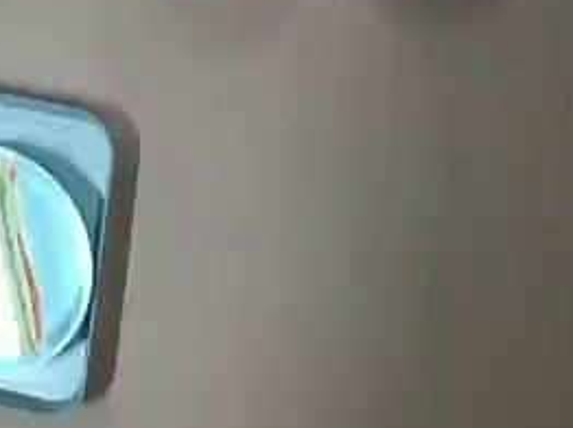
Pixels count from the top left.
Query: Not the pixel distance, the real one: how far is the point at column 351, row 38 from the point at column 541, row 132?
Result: They're about 6.1 inches apart.
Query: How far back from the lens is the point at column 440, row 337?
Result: The point at column 440, row 337 sits about 25.0 inches away.
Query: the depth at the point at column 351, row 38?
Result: Around 24.5 inches.
